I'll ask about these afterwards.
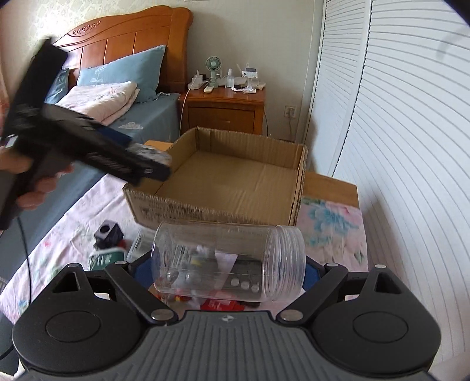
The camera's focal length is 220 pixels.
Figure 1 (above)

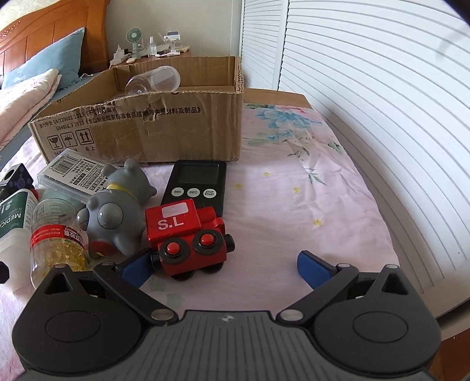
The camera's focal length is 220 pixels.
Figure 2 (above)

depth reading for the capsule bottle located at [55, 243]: 10.8 cm
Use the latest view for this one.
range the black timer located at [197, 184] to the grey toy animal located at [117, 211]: 8.2 cm
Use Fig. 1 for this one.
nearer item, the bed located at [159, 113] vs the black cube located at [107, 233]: the black cube
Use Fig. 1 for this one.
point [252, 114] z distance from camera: 111.9 cm
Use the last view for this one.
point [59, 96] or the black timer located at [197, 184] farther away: point [59, 96]
